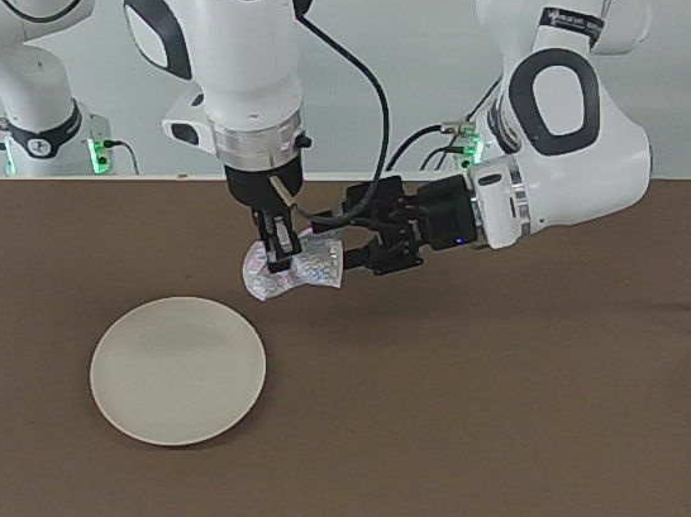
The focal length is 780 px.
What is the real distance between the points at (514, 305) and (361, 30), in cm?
91.3
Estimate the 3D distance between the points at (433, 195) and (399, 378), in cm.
30.9
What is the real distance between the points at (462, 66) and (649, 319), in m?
0.956
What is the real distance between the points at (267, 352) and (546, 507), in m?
0.397
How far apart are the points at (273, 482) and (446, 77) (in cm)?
126.1
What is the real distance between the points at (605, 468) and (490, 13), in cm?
67.5
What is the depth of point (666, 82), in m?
1.892
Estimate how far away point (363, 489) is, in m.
0.943
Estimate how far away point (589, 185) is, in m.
0.768
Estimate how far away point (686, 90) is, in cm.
191.0
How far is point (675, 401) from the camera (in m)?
1.020
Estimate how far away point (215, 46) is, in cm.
59.4
